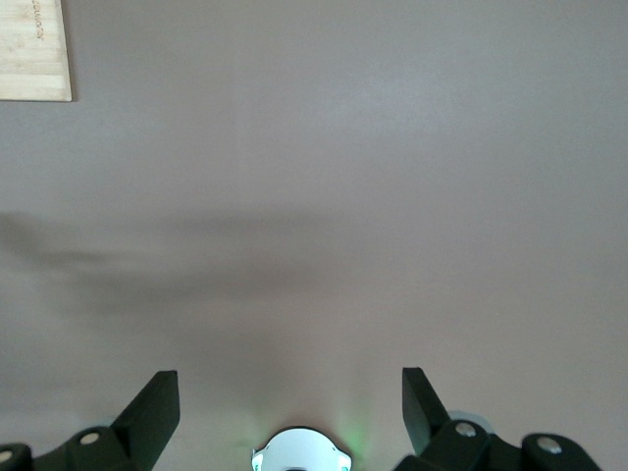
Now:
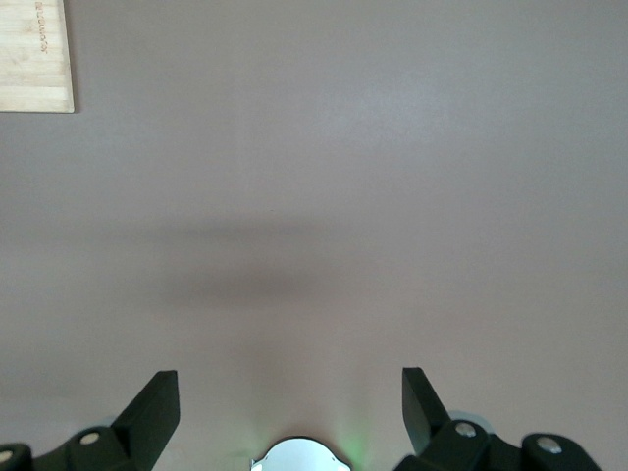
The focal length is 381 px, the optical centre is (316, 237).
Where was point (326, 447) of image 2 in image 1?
[326, 437]
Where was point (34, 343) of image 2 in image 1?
[35, 334]
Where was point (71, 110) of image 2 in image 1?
[68, 99]
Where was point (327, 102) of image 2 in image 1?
[328, 91]
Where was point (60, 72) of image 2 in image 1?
[57, 59]
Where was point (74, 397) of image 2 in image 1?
[75, 388]
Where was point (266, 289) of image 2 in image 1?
[266, 281]
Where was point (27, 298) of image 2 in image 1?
[28, 289]
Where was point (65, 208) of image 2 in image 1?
[64, 198]
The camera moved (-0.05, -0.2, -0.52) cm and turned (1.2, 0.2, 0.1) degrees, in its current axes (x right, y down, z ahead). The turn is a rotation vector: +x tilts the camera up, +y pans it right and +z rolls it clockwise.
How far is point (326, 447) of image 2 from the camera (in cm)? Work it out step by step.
Same point in image 1: (326, 437)
Lens distortion: small
With the camera's turn undone = (326, 437) rotated by (-1.2, -0.2, -0.1) degrees = (325, 447)
Disparity in x = 325 - 326 = -1 px, too small to triangulate
Estimated depth ≈ 70.8 cm
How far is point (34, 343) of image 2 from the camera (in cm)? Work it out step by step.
Same point in image 1: (35, 334)
Lens distortion: small
With the camera's turn undone = (35, 334) rotated by (-1.2, -0.2, -0.1) degrees = (32, 343)
Disparity in x = 32 - 34 = -2 px, too small to triangulate
Estimated depth ≈ 69.1 cm
